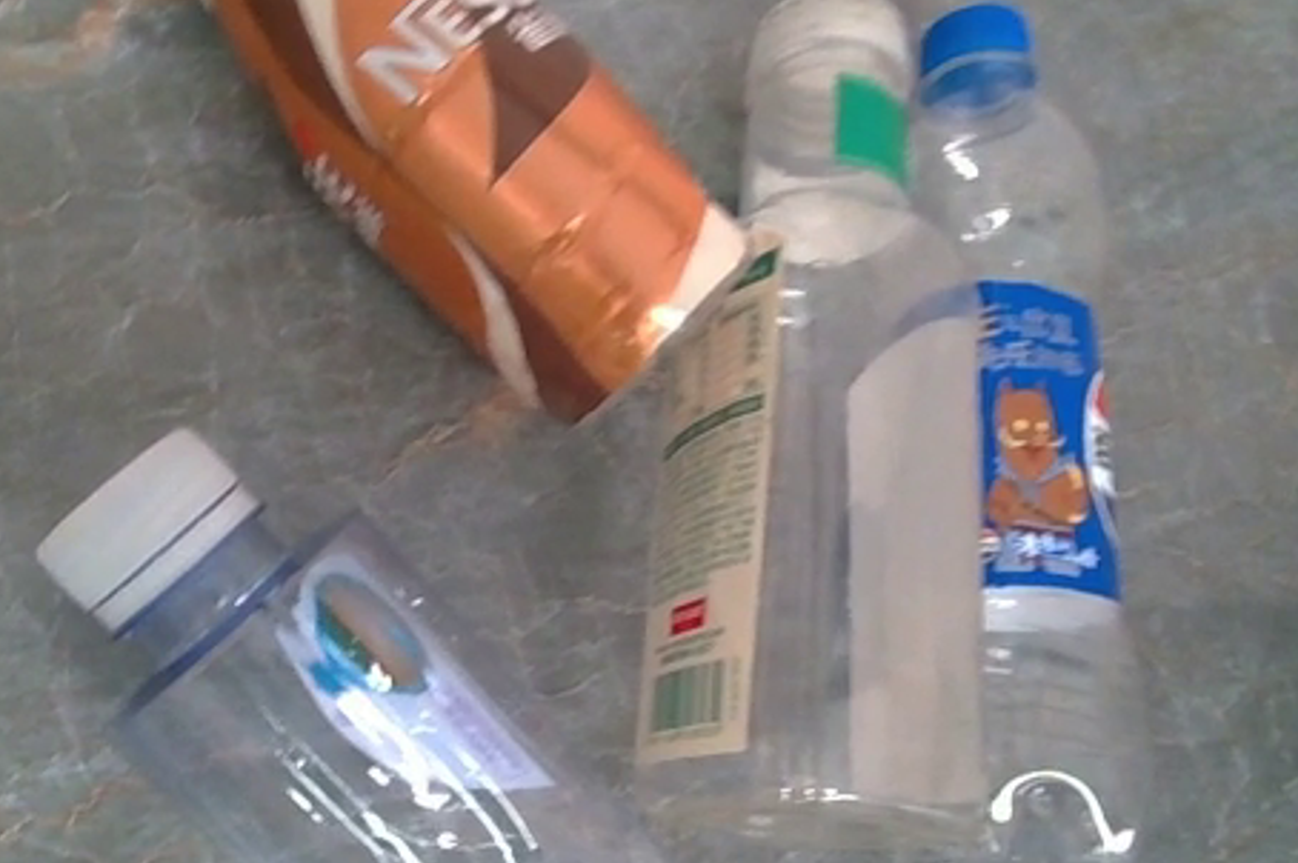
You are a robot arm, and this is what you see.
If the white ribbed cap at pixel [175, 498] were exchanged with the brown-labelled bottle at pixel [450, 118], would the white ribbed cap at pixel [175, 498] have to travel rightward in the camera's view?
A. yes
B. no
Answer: A.
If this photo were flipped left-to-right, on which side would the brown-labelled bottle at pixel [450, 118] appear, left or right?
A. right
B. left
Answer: A.
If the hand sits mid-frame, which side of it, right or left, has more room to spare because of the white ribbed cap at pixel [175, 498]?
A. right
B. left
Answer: A.
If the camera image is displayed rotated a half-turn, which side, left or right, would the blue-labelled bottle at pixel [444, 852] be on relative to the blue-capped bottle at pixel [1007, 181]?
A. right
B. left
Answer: A.
